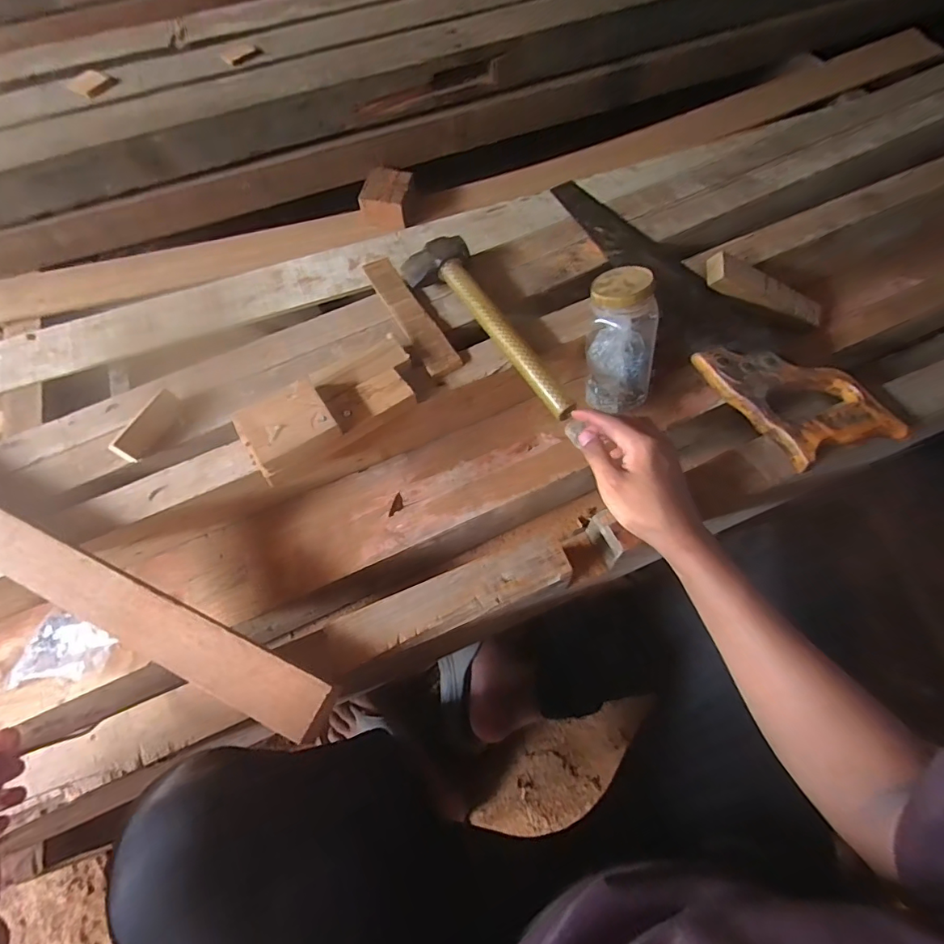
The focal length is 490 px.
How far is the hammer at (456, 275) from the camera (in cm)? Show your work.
Edges: (436, 238), (559, 421)
Physical size across the view ≈ 26.2 cm
Size in pixels = √((559 - 436)² + (421 - 238)²) = 220 px
Depth = focal length · physical size / size in pixels = 490 · 26.2 / 220 = 58.4 cm
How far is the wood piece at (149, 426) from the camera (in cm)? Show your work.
Edges: (177, 396), (119, 457)
Physical size across the view ≈ 9.3 cm
Size in pixels = √((177 - 119)² + (457 - 396)²) = 84 px
Depth = focal length · physical size / size in pixels = 490 · 9.3 / 84 = 54.2 cm
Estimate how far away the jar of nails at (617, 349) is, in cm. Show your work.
Edges: (627, 265), (616, 415)
Physical size across the view ≈ 17.3 cm
Size in pixels = √((627 - 616)² + (415 - 265)²) = 150 px
Depth = focal length · physical size / size in pixels = 490 · 17.3 / 150 = 56.5 cm
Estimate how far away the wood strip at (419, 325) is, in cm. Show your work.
Edges: (374, 261), (450, 373)
Physical size across the view ≈ 17.1 cm
Size in pixels = √((450 - 374)² + (373 - 261)²) = 135 px
Depth = focal length · physical size / size in pixels = 490 · 17.1 / 135 = 62.1 cm
